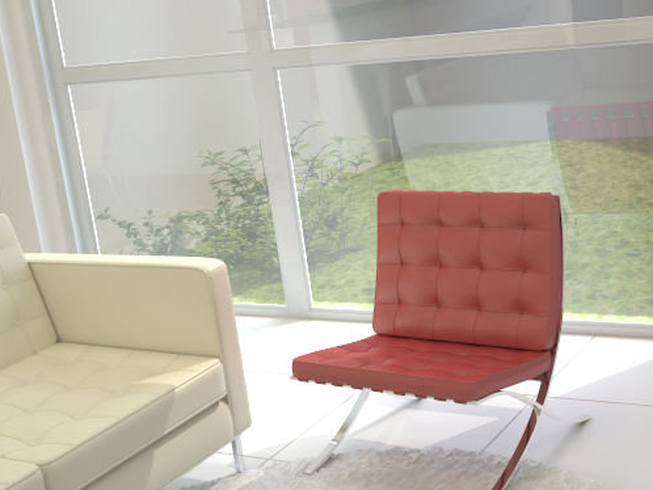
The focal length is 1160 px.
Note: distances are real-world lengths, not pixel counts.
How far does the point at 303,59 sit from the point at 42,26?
1.56 m

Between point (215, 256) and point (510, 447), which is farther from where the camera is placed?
point (215, 256)

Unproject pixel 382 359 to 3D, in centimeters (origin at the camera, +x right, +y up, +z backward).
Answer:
(18, -37, -373)

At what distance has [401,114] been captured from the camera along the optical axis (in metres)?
4.94

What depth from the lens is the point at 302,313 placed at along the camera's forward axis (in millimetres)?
5516

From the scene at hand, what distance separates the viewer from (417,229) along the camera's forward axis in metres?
4.00

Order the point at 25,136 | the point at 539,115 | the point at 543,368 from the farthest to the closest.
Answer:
the point at 25,136 → the point at 539,115 → the point at 543,368

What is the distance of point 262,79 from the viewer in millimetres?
5259

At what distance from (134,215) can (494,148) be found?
6.76ft

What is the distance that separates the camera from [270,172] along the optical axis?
5.38 metres

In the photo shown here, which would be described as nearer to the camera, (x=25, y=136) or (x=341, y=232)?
(x=341, y=232)

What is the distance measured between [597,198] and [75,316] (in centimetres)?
205

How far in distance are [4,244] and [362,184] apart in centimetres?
167

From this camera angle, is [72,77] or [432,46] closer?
[432,46]

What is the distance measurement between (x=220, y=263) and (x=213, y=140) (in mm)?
1840

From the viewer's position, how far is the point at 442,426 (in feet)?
13.4

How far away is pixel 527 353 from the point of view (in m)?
3.73

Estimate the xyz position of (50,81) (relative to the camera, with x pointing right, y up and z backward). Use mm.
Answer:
(-1398, 831, -5941)

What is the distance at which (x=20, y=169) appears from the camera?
605 cm

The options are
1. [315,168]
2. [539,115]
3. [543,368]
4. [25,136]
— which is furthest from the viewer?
[25,136]

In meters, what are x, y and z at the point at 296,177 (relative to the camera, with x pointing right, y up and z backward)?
(-0.13, 0.31, -5.33)

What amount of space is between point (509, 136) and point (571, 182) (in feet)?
1.03

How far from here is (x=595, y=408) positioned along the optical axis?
13.2 ft
